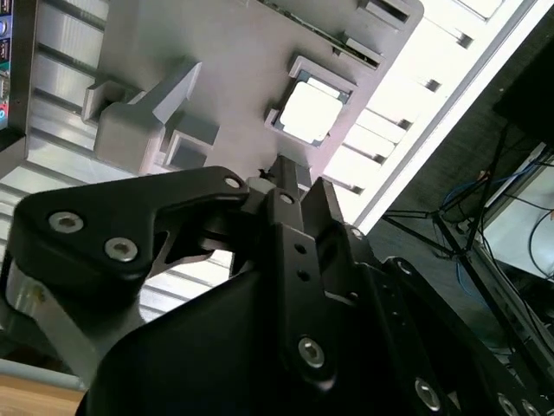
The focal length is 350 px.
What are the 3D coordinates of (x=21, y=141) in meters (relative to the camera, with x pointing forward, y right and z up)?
(0.301, -0.225, 0.057)

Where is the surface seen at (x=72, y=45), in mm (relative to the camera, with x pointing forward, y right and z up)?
(278, -166, 132)

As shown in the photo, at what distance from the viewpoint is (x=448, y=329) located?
0.096 meters

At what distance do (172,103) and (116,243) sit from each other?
182mm

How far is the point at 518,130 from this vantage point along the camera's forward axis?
1178 mm

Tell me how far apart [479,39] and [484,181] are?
1.022 meters

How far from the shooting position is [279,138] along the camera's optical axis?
0.317 meters

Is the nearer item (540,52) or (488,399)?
(488,399)

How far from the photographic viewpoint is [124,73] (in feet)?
0.937

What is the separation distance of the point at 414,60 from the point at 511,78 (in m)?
1.066

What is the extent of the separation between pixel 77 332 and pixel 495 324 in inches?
85.25

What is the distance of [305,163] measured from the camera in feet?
1.088

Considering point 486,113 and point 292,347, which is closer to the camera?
point 292,347

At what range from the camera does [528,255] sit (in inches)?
52.76

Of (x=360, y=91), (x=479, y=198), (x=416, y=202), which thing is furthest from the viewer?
(x=416, y=202)

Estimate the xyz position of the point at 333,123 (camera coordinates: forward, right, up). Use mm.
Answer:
(291, 49, 70)

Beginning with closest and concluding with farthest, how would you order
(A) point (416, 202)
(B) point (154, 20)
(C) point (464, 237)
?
(B) point (154, 20) → (C) point (464, 237) → (A) point (416, 202)

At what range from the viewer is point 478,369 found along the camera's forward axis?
0.274 ft

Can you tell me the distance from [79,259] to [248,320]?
0.035m

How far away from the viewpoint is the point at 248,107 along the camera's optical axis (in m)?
0.301

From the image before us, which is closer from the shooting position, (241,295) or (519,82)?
(241,295)

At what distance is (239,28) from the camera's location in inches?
10.47

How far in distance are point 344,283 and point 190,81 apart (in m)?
0.232
